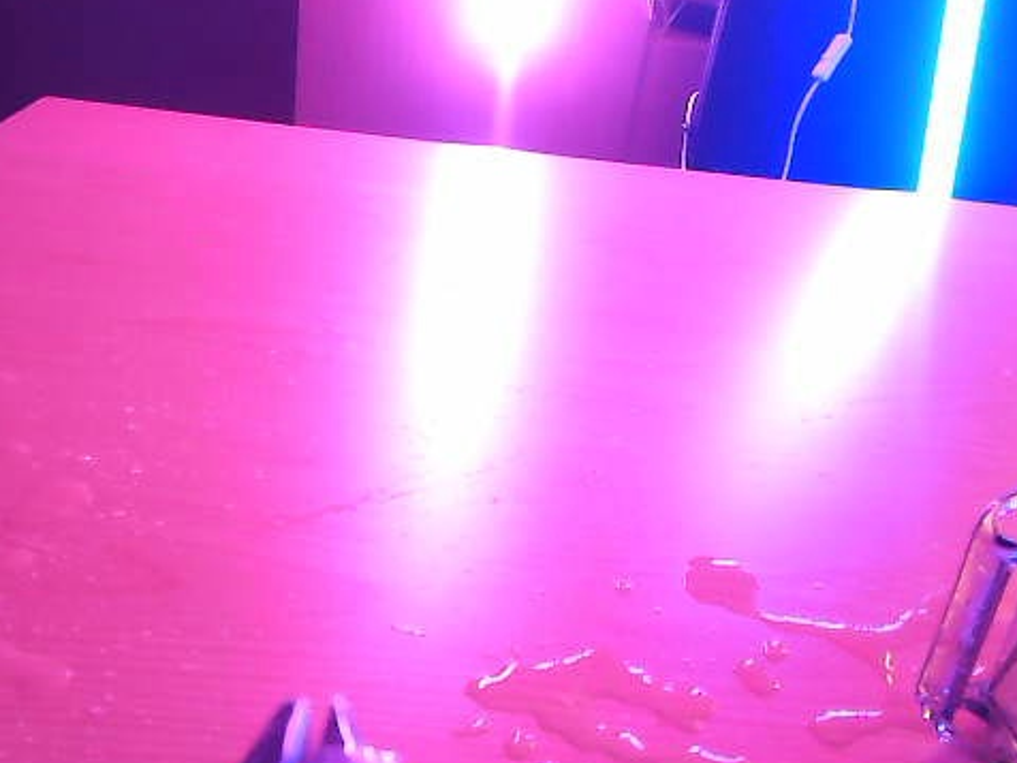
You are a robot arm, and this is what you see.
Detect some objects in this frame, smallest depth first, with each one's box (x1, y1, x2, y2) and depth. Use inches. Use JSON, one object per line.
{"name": "water puddle", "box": [810, 703, 925, 748], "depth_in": 12.4}
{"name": "water puddle", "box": [735, 656, 782, 697], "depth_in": 13.1}
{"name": "water puddle", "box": [686, 556, 932, 669], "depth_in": 14.7}

